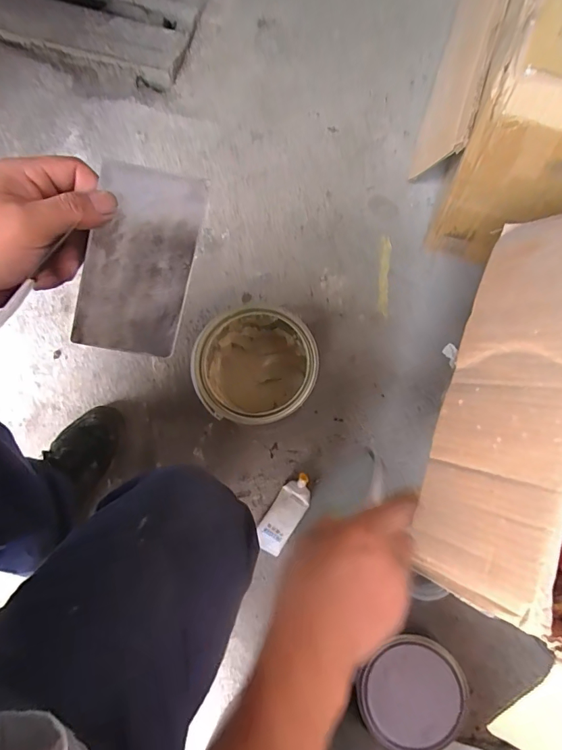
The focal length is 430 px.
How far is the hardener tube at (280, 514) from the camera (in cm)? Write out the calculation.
Edges: (307, 475), (260, 549)
Physical span ≈ 13.2 cm
Span in the image = √((307 − 260)² + (549 − 475)²) = 88 px
Depth = focal length × physical span / span in the image = 430 × 13.2 / 88 = 64.5 cm
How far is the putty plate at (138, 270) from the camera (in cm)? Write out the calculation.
Edges: (157, 169), (122, 351)
Physical span ≈ 13.5 cm
Span in the image = √((157 − 122)² + (351 − 169)²) = 185 px
Depth = focal length × physical span / span in the image = 430 × 13.5 / 185 = 31.4 cm
